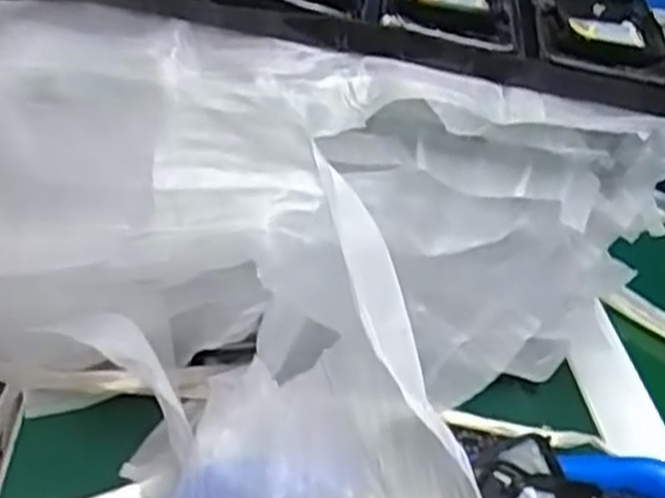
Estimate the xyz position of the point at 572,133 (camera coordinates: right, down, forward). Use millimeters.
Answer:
(96, -46, 323)

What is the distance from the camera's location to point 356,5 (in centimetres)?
33.0

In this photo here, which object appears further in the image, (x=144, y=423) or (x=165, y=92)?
(x=144, y=423)

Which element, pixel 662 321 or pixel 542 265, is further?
pixel 662 321

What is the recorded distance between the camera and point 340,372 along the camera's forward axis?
0.383 meters

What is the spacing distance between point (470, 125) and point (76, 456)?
241 mm

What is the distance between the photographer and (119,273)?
33.9 centimetres

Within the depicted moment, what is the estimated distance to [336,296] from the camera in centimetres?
34.4

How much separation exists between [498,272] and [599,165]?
72mm

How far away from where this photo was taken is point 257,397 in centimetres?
36.0

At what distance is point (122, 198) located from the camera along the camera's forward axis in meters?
0.329

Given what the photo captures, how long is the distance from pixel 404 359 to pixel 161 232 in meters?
0.105

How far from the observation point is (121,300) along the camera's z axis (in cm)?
36.7

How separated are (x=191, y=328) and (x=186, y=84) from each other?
12.5cm

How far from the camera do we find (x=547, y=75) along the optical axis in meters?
0.313

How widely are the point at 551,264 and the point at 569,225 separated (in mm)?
39

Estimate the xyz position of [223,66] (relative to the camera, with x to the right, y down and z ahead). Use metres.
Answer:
(-0.042, -0.071, 0.322)

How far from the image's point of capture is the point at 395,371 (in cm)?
31.0

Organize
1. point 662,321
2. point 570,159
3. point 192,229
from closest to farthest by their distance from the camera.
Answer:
point 192,229, point 570,159, point 662,321

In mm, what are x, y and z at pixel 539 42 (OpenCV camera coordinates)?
(84, -83, 327)

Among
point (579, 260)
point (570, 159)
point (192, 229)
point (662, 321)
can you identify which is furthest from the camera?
point (662, 321)

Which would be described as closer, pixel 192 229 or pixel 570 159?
pixel 192 229

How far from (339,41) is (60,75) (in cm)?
11.4
